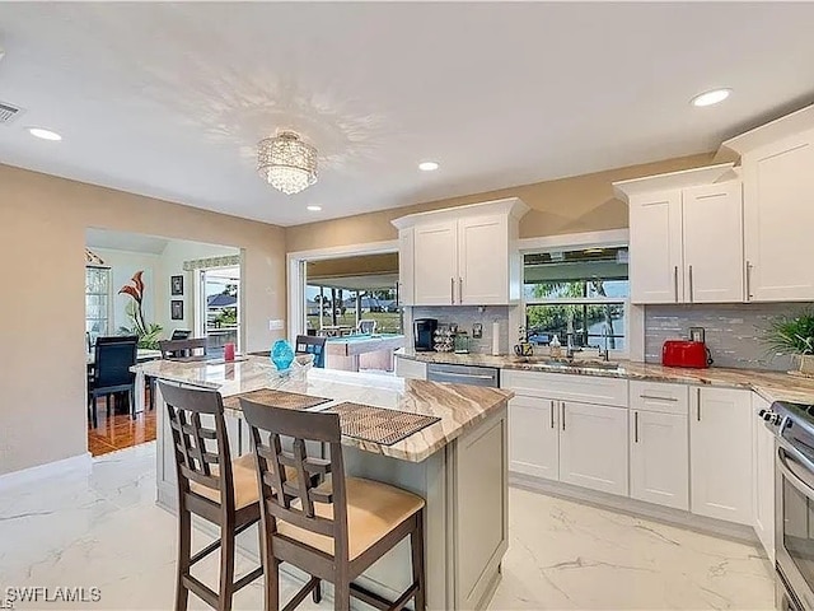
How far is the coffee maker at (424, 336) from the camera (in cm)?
430.9
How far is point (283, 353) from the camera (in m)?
3.041
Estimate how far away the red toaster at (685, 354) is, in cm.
308.0
